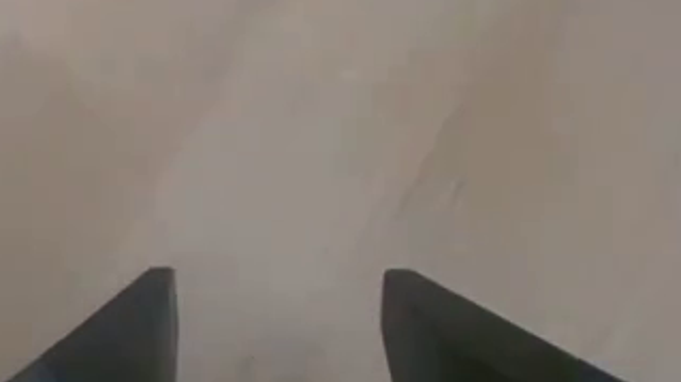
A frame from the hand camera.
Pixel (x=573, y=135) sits 16.9 cm from the camera.
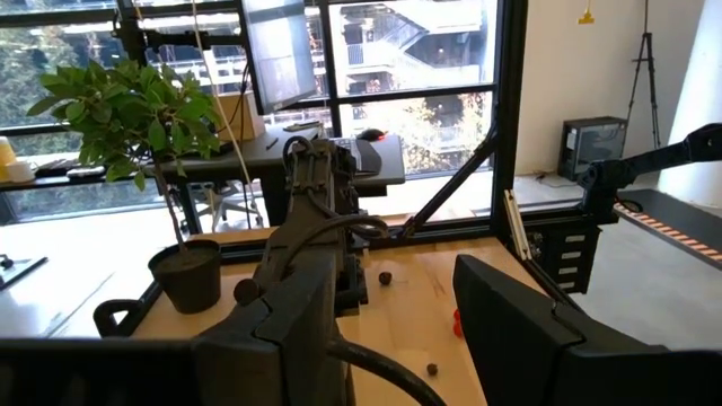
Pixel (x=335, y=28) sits 312.1 cm from the camera.
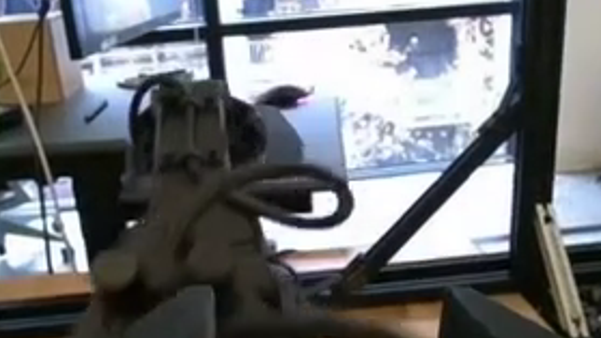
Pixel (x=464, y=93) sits 358.3 cm from the camera.
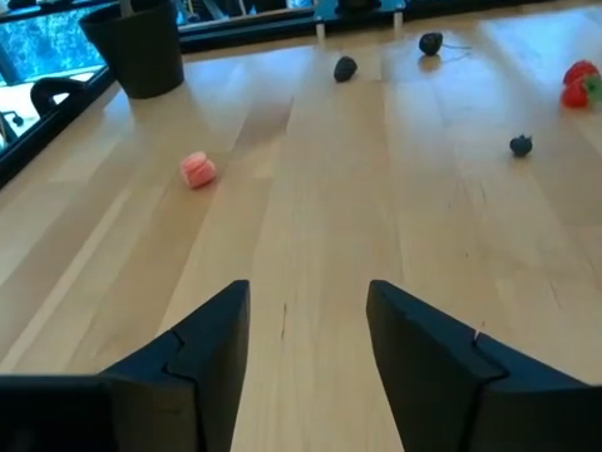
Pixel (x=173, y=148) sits 40.2 cm from the camera.
